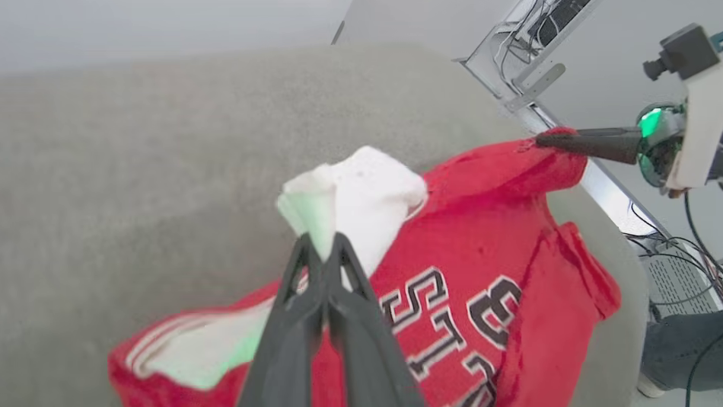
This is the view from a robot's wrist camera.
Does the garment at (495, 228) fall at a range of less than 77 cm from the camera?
Yes
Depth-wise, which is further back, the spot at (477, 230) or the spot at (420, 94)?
The spot at (420, 94)
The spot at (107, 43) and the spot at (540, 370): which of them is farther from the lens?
The spot at (107, 43)
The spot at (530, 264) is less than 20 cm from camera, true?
No
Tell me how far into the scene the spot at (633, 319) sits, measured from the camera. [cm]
41.8 cm
